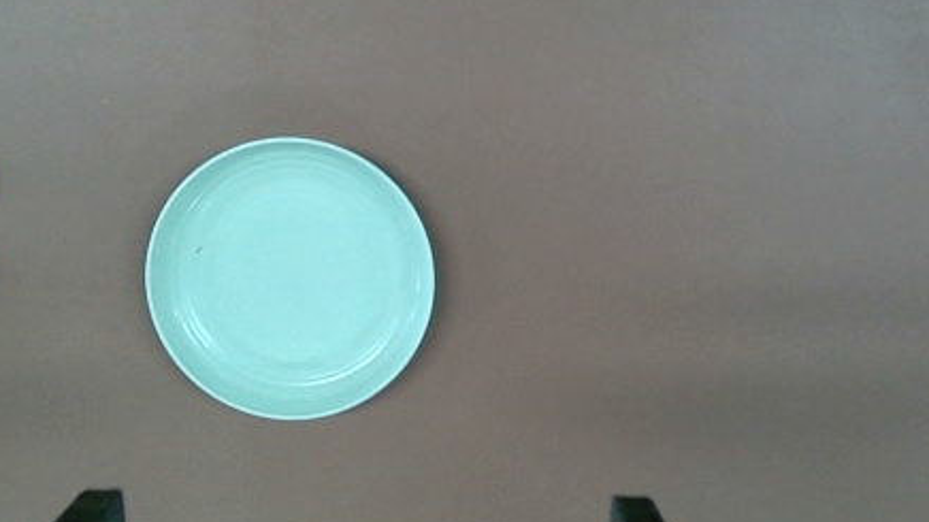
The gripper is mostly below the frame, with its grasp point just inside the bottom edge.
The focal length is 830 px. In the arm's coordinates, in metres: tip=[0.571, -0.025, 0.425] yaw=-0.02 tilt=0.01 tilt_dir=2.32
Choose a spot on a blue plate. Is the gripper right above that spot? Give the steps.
Blue plate: at (288, 265)
Spot straight below the gripper: (412, 237)
Offset right in the picture ≈ -0.089 m
Offset up in the picture ≈ -0.021 m
Picture right, in the arm's axes = (cos(yaw), sin(yaw)) = (cos(-0.02), sin(-0.02)) = (1.000, -0.020)
Picture up, in the arm's axes = (-sin(yaw), cos(yaw)) = (0.020, 1.000)
Move = offset right × picture right + offset up × picture up = -0.089 × (1.000, -0.020) + (-0.021) × (0.020, 1.000) = (-0.089, -0.019) m
Target = tip + move = (0.571, -0.025) + (-0.089, -0.019) = (0.482, -0.044) m
Length of the move = √((-0.089)² + (-0.019)²) = 0.091 m
Lined up (within 0.02 m)? 0.091 ≥ 0.02, so no
